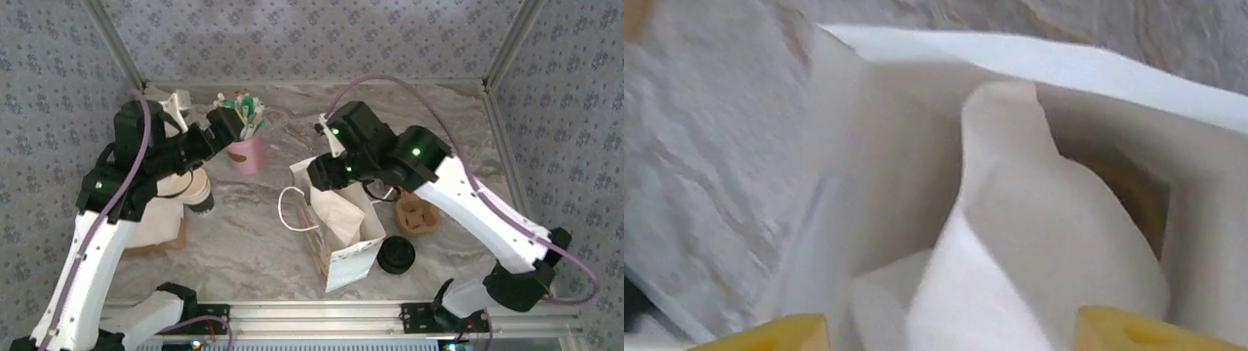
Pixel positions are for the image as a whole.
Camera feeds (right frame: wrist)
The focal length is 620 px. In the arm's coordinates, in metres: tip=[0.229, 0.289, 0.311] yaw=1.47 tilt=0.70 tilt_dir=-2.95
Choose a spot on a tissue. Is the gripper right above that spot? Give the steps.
Tissue: pixel (1023, 263)
Where the gripper would land: (1017, 299)
Error right in the image ≈ 0.001 m
Error up in the image ≈ 0.009 m
Image right, in the arm's axes = (cos(yaw), sin(yaw)) = (cos(1.47), sin(1.47)) = (0.101, 0.995)
Image up, in the arm's axes = (-sin(yaw), cos(yaw)) = (-0.995, 0.101)
Move = error right × image right + error up × image up = 0.001 × (0.101, 0.995) + 0.009 × (-0.995, 0.101) = (-0.009, 0.002) m
Target = tip + move = (0.229, 0.289) + (-0.009, 0.002) = (0.220, 0.291) m
Distance to move = √((-0.009)² + 0.002²) = 0.009 m
Lined up (within 0.02 m)? 0.009 < 0.02, so yes
